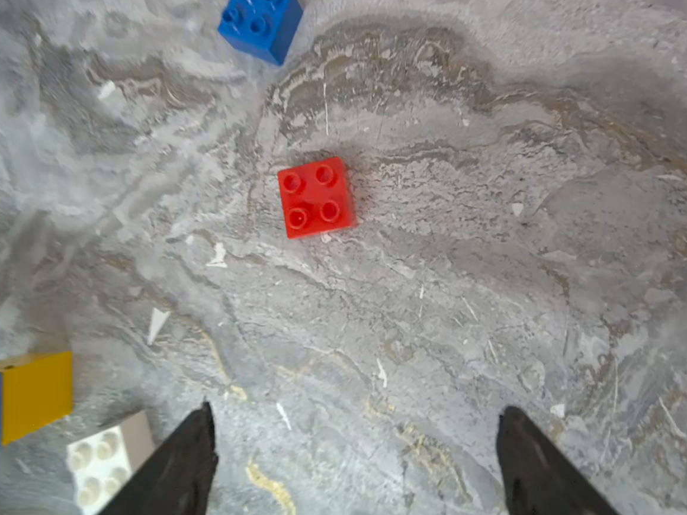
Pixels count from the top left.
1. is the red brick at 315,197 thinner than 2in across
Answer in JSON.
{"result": true}
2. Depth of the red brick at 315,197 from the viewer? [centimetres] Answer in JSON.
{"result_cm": 19.2}
